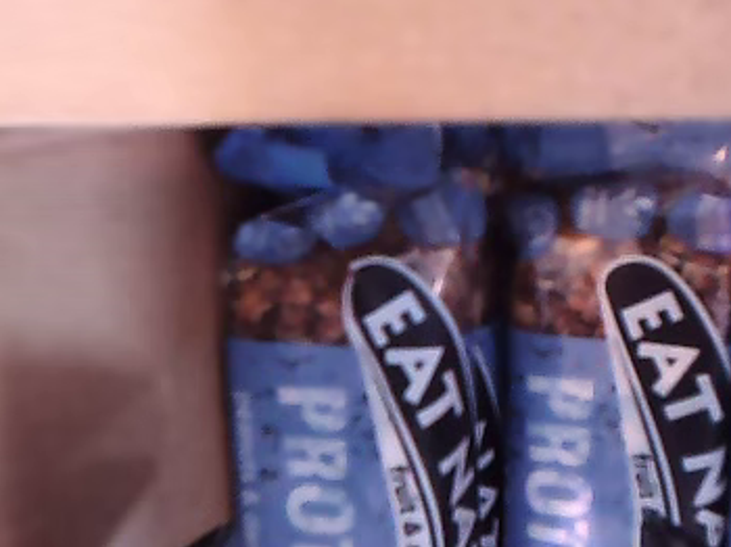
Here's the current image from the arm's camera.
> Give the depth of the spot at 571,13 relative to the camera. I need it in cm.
About 6.9 centimetres from the camera.
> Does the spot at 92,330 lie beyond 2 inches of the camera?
yes
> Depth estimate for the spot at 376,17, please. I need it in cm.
Roughly 7.5 centimetres from the viewpoint.
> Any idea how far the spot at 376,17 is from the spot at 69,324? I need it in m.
Straight line: 0.062 metres.
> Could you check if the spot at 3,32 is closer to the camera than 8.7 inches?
yes
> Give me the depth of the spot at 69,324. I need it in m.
Roughly 0.118 metres from the viewpoint.
